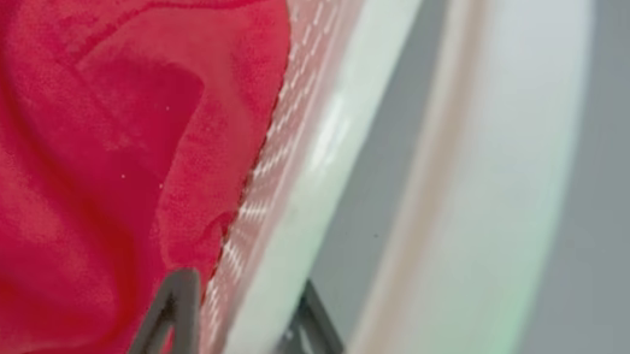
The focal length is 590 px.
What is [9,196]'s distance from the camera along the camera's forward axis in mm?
164

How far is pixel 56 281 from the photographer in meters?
0.164

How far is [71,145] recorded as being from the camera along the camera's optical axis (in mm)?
179

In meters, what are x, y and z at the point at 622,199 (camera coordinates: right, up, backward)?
(0.114, -0.009, -0.241)

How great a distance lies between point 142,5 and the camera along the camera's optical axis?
0.185m

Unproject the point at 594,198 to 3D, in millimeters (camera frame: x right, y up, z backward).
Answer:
(102, -8, -236)

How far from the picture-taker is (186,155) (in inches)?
6.81

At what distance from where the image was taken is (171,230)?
0.551 ft

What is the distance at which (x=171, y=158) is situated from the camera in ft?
0.599

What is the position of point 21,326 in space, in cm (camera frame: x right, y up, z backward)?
(-8.5, -4.3, -15.9)

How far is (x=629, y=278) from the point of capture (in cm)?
23.8

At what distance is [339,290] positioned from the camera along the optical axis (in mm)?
199
